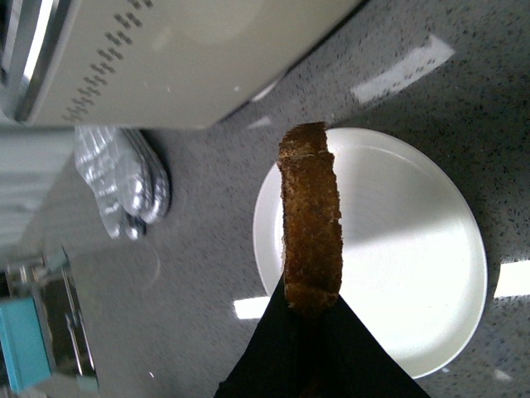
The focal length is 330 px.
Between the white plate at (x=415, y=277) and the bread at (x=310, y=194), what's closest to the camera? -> the bread
